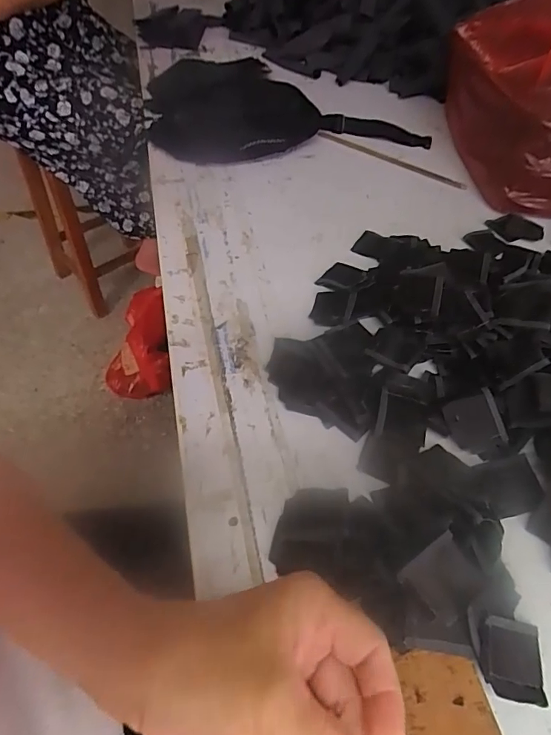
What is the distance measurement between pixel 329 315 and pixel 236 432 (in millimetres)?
171

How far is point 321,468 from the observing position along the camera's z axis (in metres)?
0.422

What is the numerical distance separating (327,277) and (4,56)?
848 mm

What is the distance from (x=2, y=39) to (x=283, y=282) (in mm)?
822

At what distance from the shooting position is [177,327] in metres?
0.521

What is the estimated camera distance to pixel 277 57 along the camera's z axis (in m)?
0.976

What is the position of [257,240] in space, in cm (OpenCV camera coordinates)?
(-2.3, -17.6, 61.9)

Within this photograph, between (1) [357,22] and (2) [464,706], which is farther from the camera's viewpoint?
(1) [357,22]

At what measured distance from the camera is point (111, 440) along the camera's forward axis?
4.317ft

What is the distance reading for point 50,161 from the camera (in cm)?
112.4

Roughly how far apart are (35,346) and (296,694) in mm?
1527

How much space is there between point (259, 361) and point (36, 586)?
0.993ft

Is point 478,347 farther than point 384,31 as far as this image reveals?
No

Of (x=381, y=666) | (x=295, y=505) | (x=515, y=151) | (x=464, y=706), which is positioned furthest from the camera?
(x=515, y=151)

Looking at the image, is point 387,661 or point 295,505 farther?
point 295,505

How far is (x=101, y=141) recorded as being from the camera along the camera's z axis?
105.8cm

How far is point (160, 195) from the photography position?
0.693 metres

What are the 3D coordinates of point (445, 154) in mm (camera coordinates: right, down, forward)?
(296, -374, 761)

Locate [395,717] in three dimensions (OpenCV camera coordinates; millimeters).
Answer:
(49, 139, 189)

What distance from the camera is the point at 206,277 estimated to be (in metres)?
0.567

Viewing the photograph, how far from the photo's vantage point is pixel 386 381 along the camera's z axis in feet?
1.516

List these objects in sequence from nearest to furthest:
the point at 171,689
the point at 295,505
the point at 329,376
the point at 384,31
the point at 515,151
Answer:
the point at 171,689, the point at 295,505, the point at 329,376, the point at 515,151, the point at 384,31

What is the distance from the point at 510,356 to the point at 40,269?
1.720m
